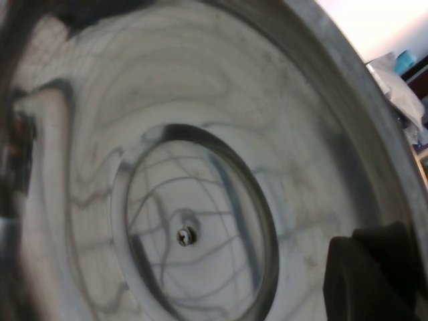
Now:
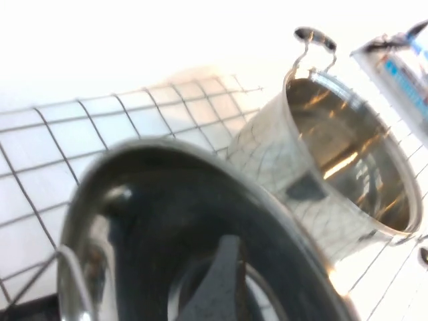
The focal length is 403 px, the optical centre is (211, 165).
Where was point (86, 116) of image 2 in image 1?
out of view
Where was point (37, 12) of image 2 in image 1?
out of view
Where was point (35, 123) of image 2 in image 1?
out of view
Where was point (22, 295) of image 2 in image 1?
out of view
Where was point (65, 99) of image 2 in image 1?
out of view
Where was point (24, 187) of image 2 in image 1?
out of view
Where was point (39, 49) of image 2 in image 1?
out of view
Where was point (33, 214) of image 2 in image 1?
out of view
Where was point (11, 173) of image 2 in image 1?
out of view
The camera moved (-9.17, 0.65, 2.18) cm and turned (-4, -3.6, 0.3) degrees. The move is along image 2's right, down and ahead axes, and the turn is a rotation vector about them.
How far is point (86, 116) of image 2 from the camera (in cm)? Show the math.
In image 1: out of view, so can't triangulate
Estimated depth ≈ 46.9 cm
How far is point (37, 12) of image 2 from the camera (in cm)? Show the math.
In image 1: out of view, so can't triangulate
Estimated depth ≈ 31.2 cm
